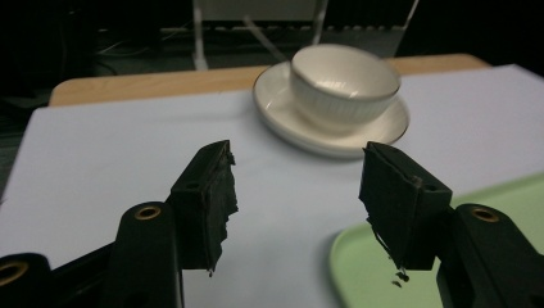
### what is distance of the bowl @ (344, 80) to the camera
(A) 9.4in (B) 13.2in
(B)

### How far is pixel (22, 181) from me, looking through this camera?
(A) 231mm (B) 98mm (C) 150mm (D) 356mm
(A)

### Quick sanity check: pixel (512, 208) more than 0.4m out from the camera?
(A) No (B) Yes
(A)

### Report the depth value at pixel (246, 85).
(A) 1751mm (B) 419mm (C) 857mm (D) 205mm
(B)

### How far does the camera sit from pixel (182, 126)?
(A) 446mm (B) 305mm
(B)

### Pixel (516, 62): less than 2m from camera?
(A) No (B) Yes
(B)

